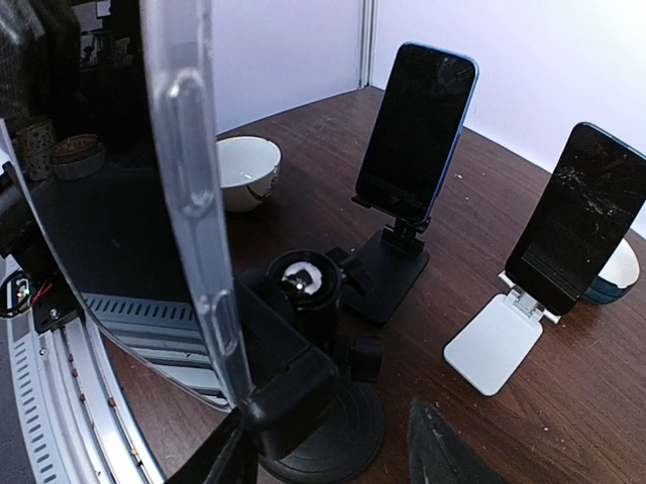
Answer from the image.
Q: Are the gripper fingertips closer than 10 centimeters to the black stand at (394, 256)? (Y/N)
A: N
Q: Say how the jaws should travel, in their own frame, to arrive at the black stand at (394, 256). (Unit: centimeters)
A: 7.1 centimeters right, 8.0 centimeters down, 27.4 centimeters forward
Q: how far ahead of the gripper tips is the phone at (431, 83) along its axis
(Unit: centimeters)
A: Approximately 21.1 centimeters
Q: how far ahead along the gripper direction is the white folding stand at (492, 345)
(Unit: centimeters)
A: Approximately 16.7 centimeters
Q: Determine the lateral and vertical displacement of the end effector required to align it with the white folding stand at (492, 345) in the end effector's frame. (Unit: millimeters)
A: 156 millimeters right, 124 millimeters down
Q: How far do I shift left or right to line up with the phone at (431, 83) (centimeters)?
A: 8.0 centimeters right
